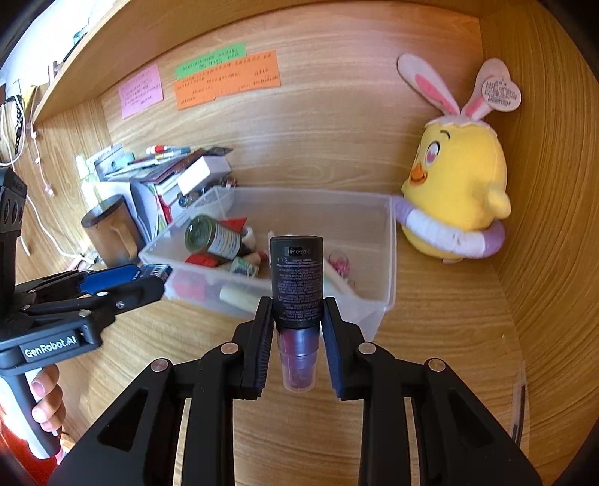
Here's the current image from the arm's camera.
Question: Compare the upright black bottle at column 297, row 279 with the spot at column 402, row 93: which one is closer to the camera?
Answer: upright black bottle at column 297, row 279

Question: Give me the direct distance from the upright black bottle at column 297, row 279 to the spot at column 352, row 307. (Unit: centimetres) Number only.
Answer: 6.8

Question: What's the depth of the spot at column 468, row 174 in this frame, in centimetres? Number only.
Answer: 16.8

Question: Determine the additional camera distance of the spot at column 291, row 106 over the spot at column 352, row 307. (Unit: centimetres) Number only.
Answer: 15.5

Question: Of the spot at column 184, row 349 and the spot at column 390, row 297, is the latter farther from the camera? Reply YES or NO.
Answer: NO.

